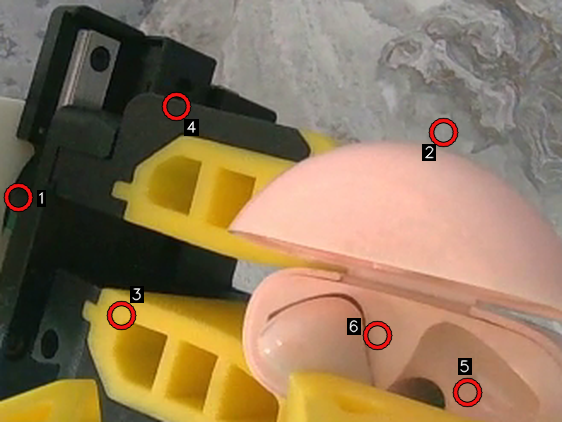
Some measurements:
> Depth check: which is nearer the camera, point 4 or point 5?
Point 5
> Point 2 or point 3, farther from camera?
Point 2
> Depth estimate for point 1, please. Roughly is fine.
16 cm
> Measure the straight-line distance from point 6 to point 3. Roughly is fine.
6 cm
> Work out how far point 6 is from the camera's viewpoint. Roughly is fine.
10 cm
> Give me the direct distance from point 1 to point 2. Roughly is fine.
25 cm
